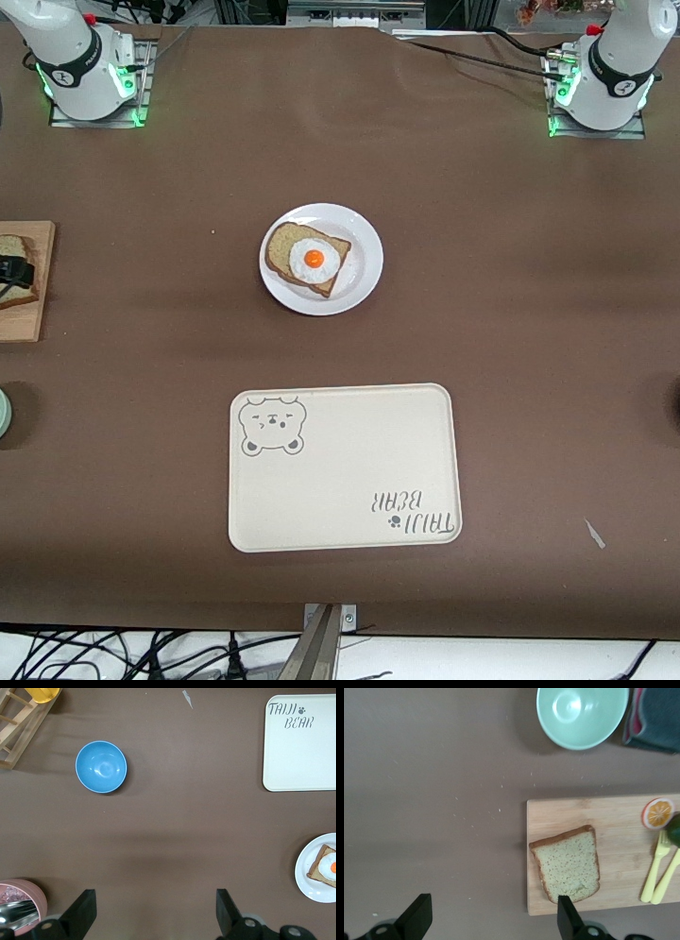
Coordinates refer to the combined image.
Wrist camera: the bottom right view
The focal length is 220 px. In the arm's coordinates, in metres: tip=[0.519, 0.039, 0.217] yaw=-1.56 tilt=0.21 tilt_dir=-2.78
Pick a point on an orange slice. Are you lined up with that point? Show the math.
Orange slice: at (657, 812)
Spot straight below the gripper: (493, 818)
Error right in the image ≈ 0.287 m
Error up in the image ≈ 0.007 m
Image right, in the arm's axes = (cos(yaw), sin(yaw)) = (cos(-1.56), sin(-1.56)) = (0.011, -1.000)
Image up, in the arm's axes = (-sin(yaw), cos(yaw)) = (1.000, 0.011)
Move = error right × image right + error up × image up = 0.287 × (0.011, -1.000) + 0.007 × (1.000, 0.011) = (0.010, -0.287) m
New position = tip + move = (0.519, 0.039) + (0.010, -0.287) = (0.529, -0.248) m
Distance to move = √(0.010² + (-0.287)²) = 0.287 m
Lined up (within 0.02 m)? 0.287 ≥ 0.02, so no
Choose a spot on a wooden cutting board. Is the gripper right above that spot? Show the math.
Wooden cutting board: at (609, 817)
Spot straight below the gripper: (493, 818)
Error right in the image ≈ 0.202 m
Error up in the image ≈ -0.001 m
Image right, in the arm's axes = (cos(yaw), sin(yaw)) = (cos(-1.56), sin(-1.56)) = (0.011, -1.000)
Image up, in the arm's axes = (-sin(yaw), cos(yaw)) = (1.000, 0.011)
Move = error right × image right + error up × image up = 0.202 × (0.011, -1.000) + (-0.001) × (1.000, 0.011) = (0.001, -0.202) m
New position = tip + move = (0.519, 0.039) + (0.001, -0.202) = (0.520, -0.163) m
Distance to move = √(0.001² + (-0.202)²) = 0.202 m
Lined up (within 0.02 m)? 0.202 ≥ 0.02, so no
